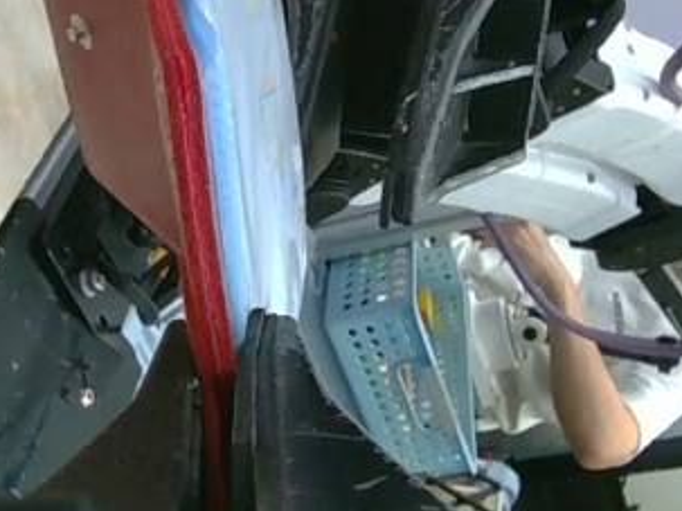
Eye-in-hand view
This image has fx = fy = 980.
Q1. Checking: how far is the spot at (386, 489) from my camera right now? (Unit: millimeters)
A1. 88 millimeters.

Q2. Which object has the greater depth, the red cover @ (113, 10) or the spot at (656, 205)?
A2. The spot at (656, 205).

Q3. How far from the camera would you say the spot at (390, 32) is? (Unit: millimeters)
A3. 257 millimeters.

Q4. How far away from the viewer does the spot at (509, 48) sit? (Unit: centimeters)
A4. 25.5 centimeters.

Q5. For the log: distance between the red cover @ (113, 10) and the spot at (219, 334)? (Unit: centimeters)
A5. 5.5 centimeters.

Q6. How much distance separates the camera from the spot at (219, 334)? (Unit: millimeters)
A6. 119 millimeters.

